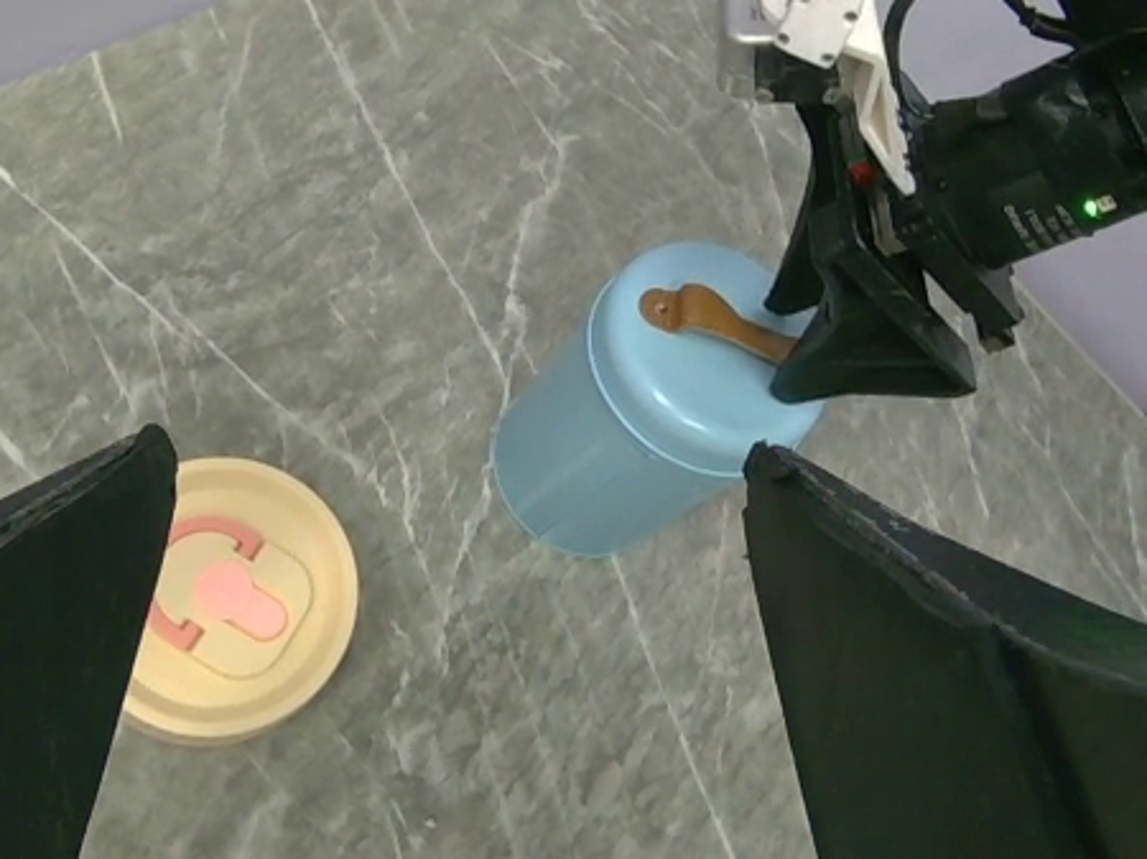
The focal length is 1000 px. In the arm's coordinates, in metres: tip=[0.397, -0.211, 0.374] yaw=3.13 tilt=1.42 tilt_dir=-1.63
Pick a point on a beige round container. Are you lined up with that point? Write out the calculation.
Beige round container: at (253, 610)
Where the gripper would land if lowered vertically: (234, 763)
Error right in the picture ~ -0.005 m
Error up in the picture ~ 0.051 m
Picture right, in the arm's axes = (cos(yaw), sin(yaw)) = (cos(3.13), sin(3.13)) = (-1.000, 0.012)
Picture up, in the arm's axes = (-sin(yaw), cos(yaw)) = (-0.012, -1.000)
Move = error right * picture right + error up * picture up = -0.005 * (-1.000, 0.012) + 0.051 * (-0.012, -1.000) = (0.004, -0.051) m
Goal = tip + move = (0.397, -0.211) + (0.004, -0.051) = (0.401, -0.262) m
Distance to move = sqrt(0.004**2 + (-0.051)**2) = 0.051 m
Lined up (within 0.02 m)? 0.051 >= 0.02, so no
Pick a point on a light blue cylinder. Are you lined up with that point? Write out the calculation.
Light blue cylinder: at (638, 426)
Where the gripper would land if lowered vertically: (234, 763)
Error right in the picture ~ 0.136 m
Error up in the picture ~ 0.122 m
Picture right, in the arm's axes = (cos(yaw), sin(yaw)) = (cos(3.13), sin(3.13)) = (-1.000, 0.012)
Picture up, in the arm's axes = (-sin(yaw), cos(yaw)) = (-0.012, -1.000)
Move = error right * picture right + error up * picture up = 0.136 * (-1.000, 0.012) + 0.122 * (-0.012, -1.000) = (-0.137, -0.120) m
Goal = tip + move = (0.397, -0.211) + (-0.137, -0.120) = (0.260, -0.331) m
Distance to move = sqrt((-0.137)**2 + (-0.120)**2) = 0.182 m
Lined up (within 0.02 m)? 0.182 >= 0.02, so no
